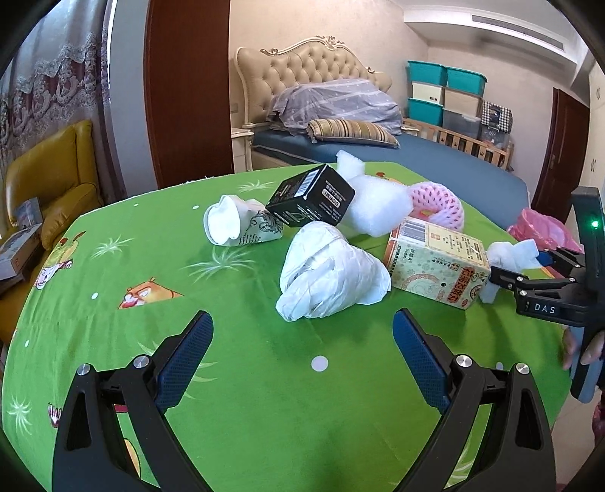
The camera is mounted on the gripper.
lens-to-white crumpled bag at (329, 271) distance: 15.1 cm
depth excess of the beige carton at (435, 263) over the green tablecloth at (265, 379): 3.6 cm
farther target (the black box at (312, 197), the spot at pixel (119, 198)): the spot at pixel (119, 198)
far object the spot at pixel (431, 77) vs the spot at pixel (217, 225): the spot at pixel (431, 77)
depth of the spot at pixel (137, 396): 4.6 cm
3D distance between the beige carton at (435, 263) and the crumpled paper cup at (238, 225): 17.8 cm
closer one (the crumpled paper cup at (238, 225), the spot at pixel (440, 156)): the crumpled paper cup at (238, 225)
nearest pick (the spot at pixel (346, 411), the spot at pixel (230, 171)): the spot at pixel (346, 411)
